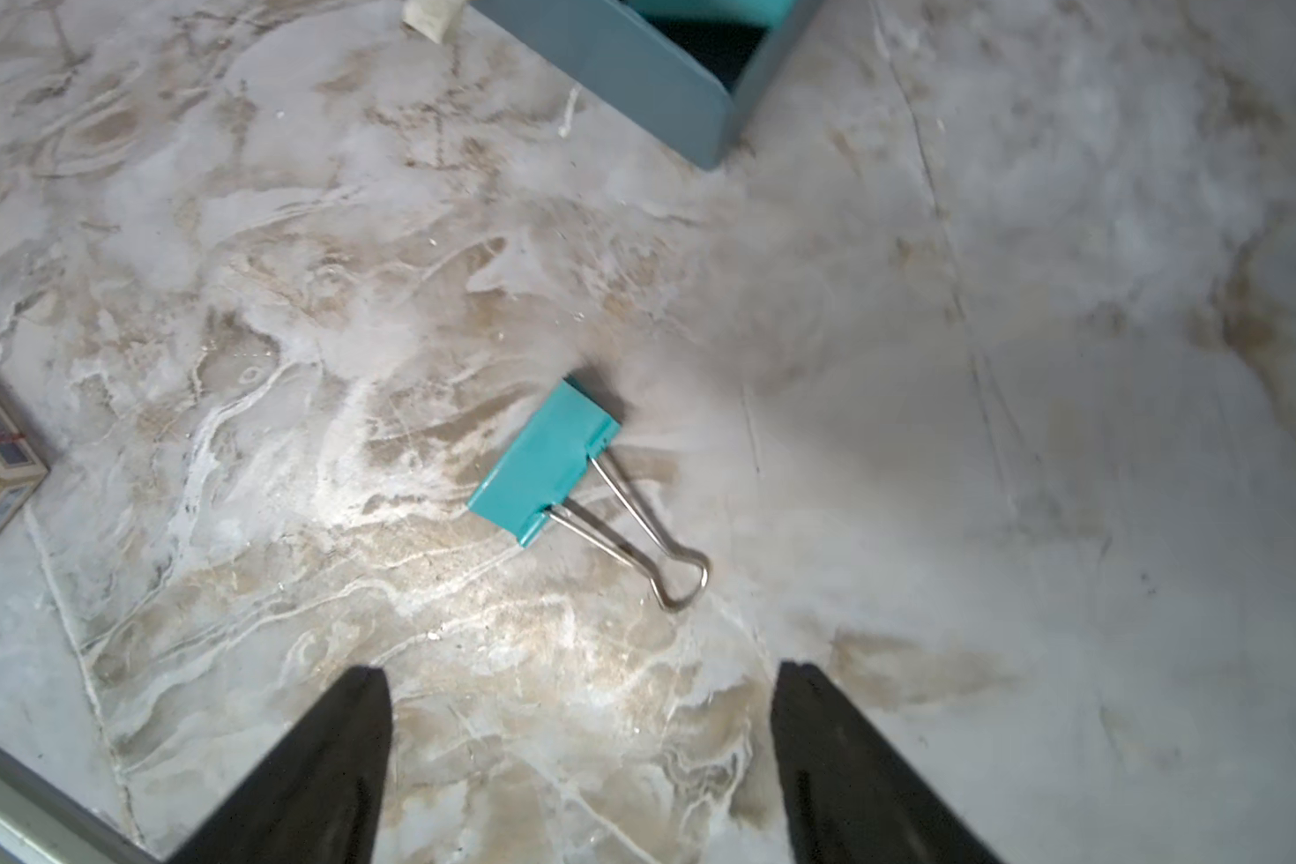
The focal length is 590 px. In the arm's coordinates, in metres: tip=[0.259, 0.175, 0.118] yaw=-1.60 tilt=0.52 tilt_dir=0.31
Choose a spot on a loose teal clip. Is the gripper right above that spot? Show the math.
Loose teal clip: at (543, 463)
Going straight down, the gripper lands at: (645, 526)
Gap right in the picture ≈ -0.033 m
Gap up in the picture ≈ 0.021 m
Picture right, in the arm's axes = (cos(yaw), sin(yaw)) = (cos(-1.60), sin(-1.60)) = (-0.029, -1.000)
Picture up, in the arm's axes = (-sin(yaw), cos(yaw)) = (1.000, -0.029)
Move = gap right × picture right + gap up × picture up = -0.033 × (-0.029, -1.000) + 0.021 × (1.000, -0.029) = (0.022, 0.032) m
Target = tip + move = (0.259, 0.175) + (0.022, 0.032) = (0.281, 0.207) m
Distance to move = √(0.022² + 0.032²) = 0.039 m
Lined up (within 0.02 m)? 0.039 ≥ 0.02, so no
